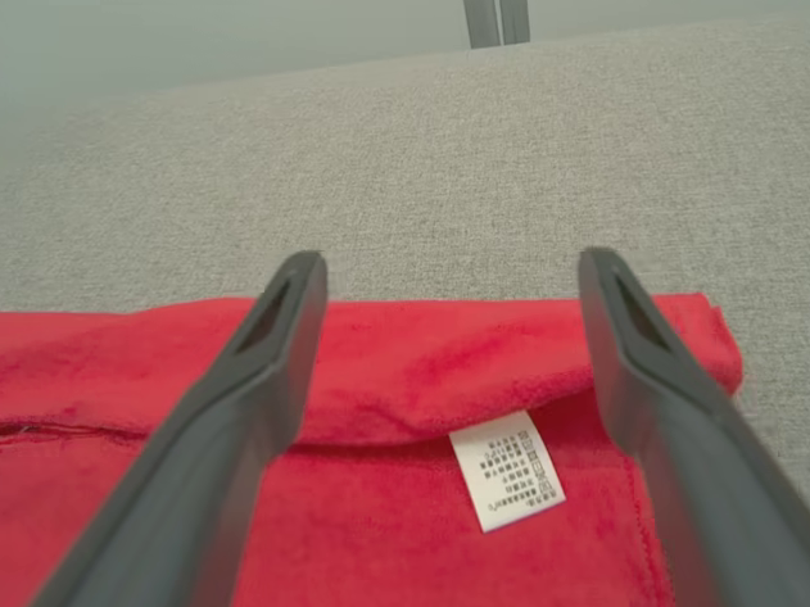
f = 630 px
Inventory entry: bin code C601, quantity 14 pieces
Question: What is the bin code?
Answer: The bin code is C601.

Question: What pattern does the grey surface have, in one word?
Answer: Speckled

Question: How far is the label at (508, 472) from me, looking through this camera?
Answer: 18.8 cm

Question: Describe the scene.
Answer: Two grey gripper fingers reach in from the lower corners over a red cloth with a white printed tag. The cloth lies on a grey, speckled surface. A pale area and a small piece of grey metal are visible at the top.

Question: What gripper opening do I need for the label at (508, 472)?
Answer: 2.6 cm

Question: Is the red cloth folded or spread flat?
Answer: Folded over

